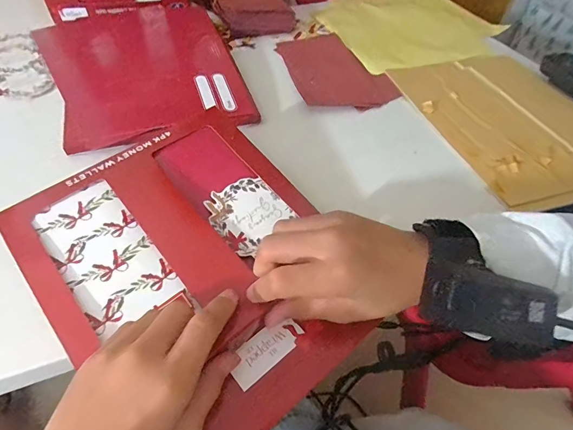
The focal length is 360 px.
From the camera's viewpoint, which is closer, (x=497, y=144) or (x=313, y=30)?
(x=497, y=144)

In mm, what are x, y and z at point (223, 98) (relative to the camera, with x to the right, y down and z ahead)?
(-68, -127, 399)

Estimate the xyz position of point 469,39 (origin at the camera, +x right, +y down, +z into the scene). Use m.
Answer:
(0.283, -0.271, 0.565)

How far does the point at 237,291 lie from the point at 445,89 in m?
0.382

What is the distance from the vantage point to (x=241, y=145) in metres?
0.319

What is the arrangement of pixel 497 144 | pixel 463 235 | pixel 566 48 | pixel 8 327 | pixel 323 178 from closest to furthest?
pixel 463 235 → pixel 8 327 → pixel 323 178 → pixel 497 144 → pixel 566 48

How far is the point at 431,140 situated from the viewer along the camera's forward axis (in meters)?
0.393

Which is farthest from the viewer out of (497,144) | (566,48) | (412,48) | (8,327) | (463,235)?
(566,48)

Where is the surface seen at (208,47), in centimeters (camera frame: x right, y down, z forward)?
(-9.8, -21.1, 45.9)

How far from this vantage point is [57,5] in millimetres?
513

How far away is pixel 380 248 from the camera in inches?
8.81

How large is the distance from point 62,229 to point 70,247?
0.017 metres

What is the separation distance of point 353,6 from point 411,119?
296 mm

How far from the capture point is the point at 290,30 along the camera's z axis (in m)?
0.546

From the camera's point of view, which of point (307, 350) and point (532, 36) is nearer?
point (307, 350)

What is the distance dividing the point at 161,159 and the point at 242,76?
0.200 m

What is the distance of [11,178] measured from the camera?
332 mm

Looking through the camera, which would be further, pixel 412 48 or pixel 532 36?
pixel 532 36

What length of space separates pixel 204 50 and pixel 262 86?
0.314 ft

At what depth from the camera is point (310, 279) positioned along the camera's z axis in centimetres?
20.1

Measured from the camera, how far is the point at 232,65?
17.39 inches

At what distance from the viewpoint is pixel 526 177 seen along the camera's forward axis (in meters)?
0.352

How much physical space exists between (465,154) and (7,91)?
50.7 centimetres
